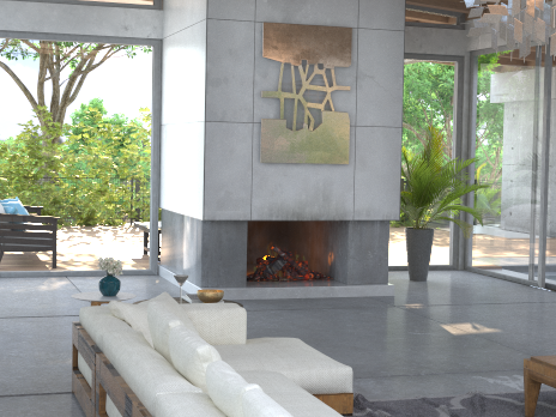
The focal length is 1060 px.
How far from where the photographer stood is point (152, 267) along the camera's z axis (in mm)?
12164

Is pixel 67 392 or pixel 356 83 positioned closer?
pixel 67 392

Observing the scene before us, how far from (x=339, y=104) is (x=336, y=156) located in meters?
0.51

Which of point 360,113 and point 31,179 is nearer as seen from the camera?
point 360,113

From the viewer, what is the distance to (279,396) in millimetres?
4912

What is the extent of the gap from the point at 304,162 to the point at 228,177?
778 millimetres

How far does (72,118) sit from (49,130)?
0.28 metres

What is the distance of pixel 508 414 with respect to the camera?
5.91 metres

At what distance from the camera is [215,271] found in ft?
33.9

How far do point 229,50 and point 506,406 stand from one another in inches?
202

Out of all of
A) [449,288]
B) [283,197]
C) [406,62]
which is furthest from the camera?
[406,62]

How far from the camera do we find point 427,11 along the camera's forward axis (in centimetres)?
1300

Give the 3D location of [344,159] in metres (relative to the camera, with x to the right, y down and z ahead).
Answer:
(0.66, -0.48, 10.50)

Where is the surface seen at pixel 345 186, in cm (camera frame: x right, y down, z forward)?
(68, -22, 1056)

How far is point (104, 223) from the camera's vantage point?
12014 mm

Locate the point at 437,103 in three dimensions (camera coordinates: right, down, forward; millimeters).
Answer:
(1992, -1306, 13169)

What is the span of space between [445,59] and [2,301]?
624 centimetres

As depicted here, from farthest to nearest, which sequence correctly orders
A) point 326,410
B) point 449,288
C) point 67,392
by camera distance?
point 449,288, point 67,392, point 326,410

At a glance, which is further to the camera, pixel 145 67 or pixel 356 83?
pixel 145 67

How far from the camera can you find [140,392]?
4331 millimetres

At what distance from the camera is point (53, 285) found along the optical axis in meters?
11.1

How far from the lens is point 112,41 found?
11.9m

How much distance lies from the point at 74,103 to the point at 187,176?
190cm
